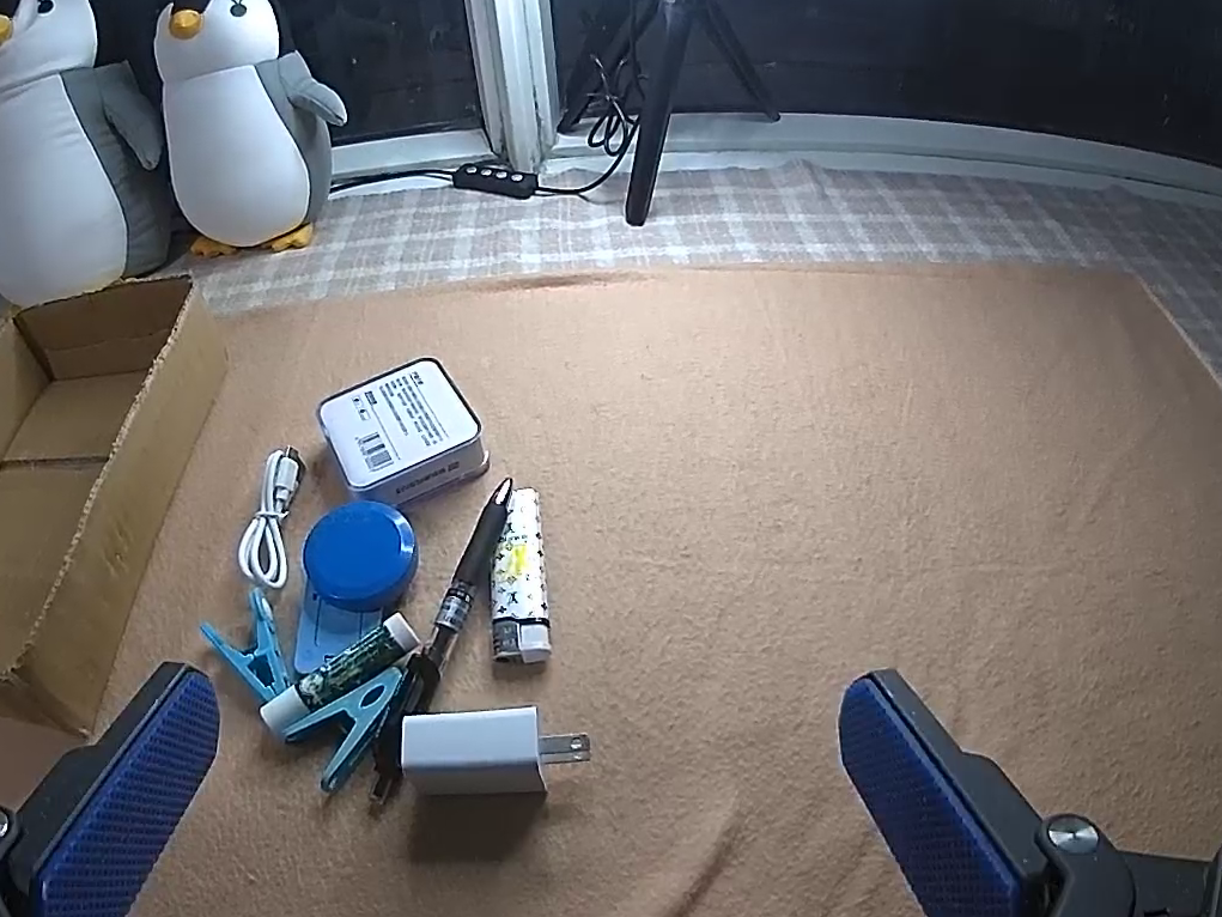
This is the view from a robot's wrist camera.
The camera sees the white square box at a depth of 14.0 in.
The camera sees the lighter at a depth of 12.0 in.
The camera sees the blue round tin at a depth of 12.2 in.
The camera sees the black pen at a depth of 11.7 in.
The camera sees the white charger plug at a depth of 9.2 in.
The camera sees the lip balm tube at a depth of 10.9 in.
